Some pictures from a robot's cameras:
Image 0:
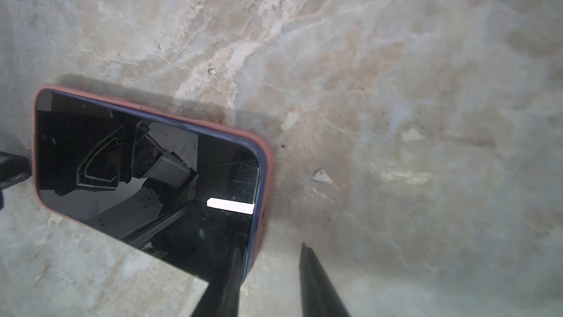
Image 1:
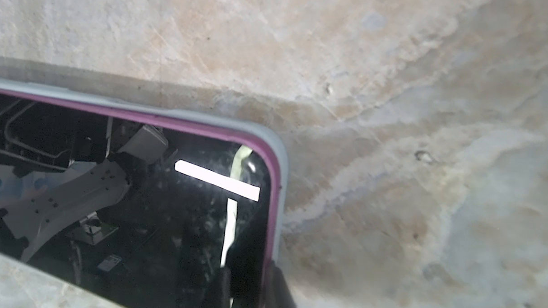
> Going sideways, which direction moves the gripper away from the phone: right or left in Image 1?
Right.
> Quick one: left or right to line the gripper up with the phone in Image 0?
Left.
